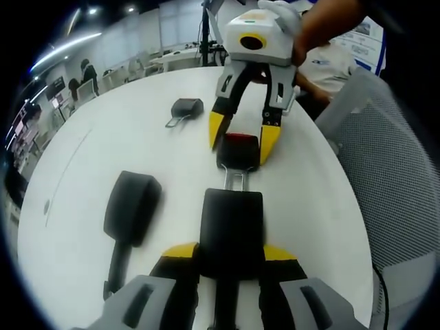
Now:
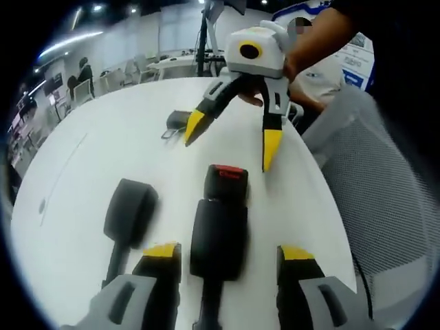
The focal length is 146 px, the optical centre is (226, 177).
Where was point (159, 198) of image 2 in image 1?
[163, 190]
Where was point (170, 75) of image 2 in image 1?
[175, 68]
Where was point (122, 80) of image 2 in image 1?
[126, 77]
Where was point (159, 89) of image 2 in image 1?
[162, 80]
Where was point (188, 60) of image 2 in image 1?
[191, 53]
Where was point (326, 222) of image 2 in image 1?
[345, 213]
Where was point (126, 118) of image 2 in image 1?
[129, 111]
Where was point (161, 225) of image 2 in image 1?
[166, 220]
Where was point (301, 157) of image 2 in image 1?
[315, 143]
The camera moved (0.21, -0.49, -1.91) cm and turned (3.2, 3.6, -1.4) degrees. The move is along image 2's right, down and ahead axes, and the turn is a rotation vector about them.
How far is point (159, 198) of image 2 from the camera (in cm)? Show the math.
Match in image 1: (163, 190)
Lens distortion: too large to triangulate
Depth ≈ 17.6 cm
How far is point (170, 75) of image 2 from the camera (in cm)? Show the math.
Match in image 1: (175, 68)
Lens distortion: too large to triangulate
Depth ≈ 192.8 cm
